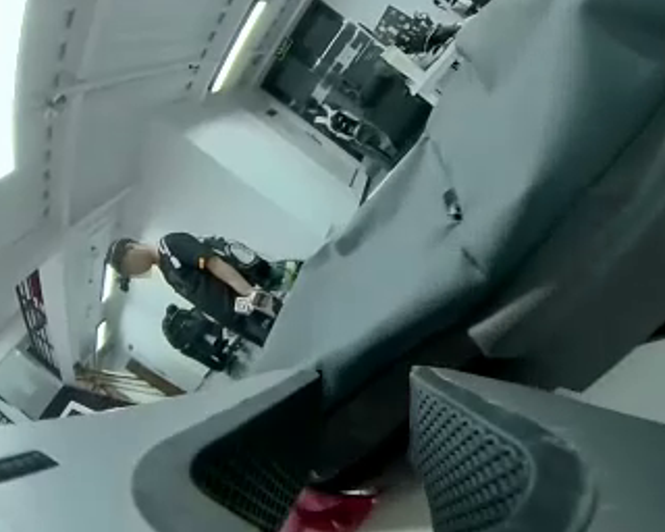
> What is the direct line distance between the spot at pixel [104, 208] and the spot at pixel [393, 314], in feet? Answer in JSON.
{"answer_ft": 14.1}
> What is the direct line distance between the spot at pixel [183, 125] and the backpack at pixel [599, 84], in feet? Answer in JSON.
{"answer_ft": 13.5}
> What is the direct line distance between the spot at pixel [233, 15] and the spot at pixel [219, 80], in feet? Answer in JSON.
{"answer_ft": 2.7}
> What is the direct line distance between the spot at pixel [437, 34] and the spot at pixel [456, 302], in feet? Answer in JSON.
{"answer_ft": 6.4}
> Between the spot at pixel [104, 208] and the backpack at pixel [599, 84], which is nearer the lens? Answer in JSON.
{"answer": "backpack at pixel [599, 84]"}
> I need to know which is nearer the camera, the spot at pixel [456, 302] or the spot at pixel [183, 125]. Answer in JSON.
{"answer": "spot at pixel [456, 302]"}
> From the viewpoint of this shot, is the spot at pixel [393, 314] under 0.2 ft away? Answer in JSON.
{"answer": false}
